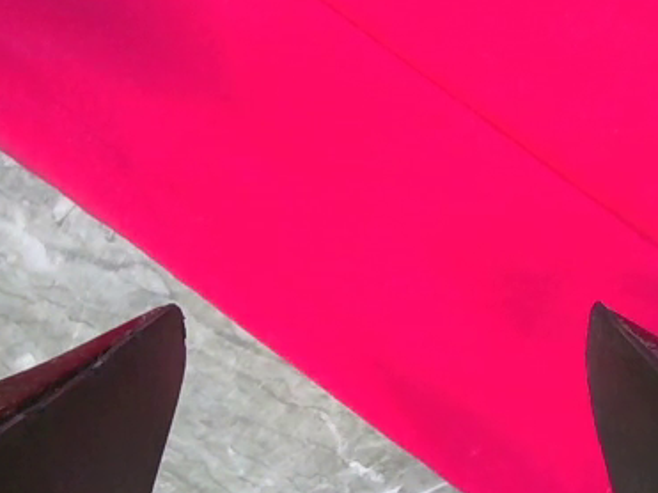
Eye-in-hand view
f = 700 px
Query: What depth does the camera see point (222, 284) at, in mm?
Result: 253
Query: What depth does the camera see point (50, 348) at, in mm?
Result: 282
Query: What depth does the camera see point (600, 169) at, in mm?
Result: 217
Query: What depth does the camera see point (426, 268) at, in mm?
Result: 234
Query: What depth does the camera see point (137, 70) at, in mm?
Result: 251
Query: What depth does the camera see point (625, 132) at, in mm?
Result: 214
